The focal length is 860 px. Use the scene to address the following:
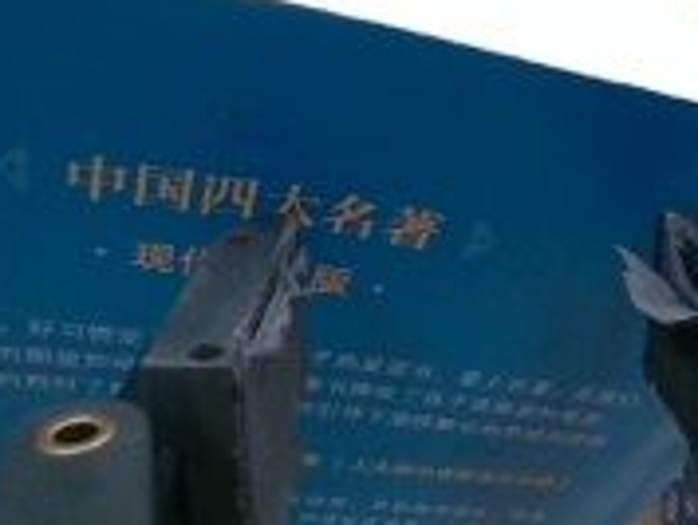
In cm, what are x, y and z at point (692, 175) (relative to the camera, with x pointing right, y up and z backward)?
(4.0, 1.0, -9.7)

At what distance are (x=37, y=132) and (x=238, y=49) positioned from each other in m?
0.027

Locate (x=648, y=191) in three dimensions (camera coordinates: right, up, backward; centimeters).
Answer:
(3.5, 0.8, -9.6)

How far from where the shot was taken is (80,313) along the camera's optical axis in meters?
0.108

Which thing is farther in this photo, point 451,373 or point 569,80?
point 451,373

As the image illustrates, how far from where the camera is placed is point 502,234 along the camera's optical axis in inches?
4.67

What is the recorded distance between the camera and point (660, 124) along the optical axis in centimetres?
10.7

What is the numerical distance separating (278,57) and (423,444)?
7.8cm

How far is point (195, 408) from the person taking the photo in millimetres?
69

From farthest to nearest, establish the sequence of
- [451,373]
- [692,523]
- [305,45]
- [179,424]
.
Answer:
[692,523] → [451,373] → [305,45] → [179,424]

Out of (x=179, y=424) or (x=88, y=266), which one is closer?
(x=179, y=424)

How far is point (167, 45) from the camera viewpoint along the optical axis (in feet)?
0.322

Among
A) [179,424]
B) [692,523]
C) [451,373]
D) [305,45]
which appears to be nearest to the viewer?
[179,424]

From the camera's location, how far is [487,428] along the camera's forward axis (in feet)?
0.485

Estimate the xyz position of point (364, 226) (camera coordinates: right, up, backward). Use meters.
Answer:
(0.002, 0.005, -0.107)

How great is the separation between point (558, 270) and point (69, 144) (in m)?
0.068

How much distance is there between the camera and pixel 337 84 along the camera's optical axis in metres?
0.102

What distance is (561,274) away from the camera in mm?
121

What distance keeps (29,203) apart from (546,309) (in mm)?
74

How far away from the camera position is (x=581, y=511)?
0.550 feet

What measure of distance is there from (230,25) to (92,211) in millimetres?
30

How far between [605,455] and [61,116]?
109 mm
